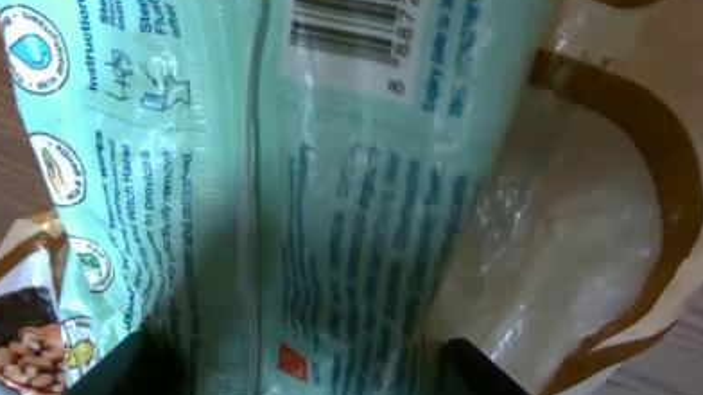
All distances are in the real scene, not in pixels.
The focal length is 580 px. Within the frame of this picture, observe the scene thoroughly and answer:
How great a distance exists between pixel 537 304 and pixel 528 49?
62mm

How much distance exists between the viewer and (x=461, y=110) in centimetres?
6.7

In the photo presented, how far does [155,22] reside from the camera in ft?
0.221

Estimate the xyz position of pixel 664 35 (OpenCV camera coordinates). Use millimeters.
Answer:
(47, -24, 88)

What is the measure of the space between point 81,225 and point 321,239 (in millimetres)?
38

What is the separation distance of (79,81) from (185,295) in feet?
0.108

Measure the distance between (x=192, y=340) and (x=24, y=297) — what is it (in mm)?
98

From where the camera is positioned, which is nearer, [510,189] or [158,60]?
[158,60]

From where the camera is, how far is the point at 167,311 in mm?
85

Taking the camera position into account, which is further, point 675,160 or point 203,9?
point 675,160

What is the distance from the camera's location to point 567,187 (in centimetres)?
10.3

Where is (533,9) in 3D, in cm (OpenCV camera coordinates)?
(2.0, -2.0, 6.3)

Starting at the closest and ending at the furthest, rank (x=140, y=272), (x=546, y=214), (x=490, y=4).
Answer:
(x=490, y=4) → (x=140, y=272) → (x=546, y=214)

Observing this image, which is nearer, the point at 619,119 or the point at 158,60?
the point at 158,60

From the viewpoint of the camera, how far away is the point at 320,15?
0.064 metres

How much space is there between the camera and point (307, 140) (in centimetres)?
7.0

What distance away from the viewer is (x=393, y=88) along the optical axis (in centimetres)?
6.6

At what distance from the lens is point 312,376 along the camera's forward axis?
0.282ft

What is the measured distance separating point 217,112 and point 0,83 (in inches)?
5.61

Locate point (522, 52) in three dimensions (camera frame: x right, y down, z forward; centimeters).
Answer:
(1.9, -1.6, 6.5)

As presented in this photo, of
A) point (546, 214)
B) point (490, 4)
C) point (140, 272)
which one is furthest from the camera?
point (546, 214)

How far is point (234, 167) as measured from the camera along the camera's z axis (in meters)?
0.074
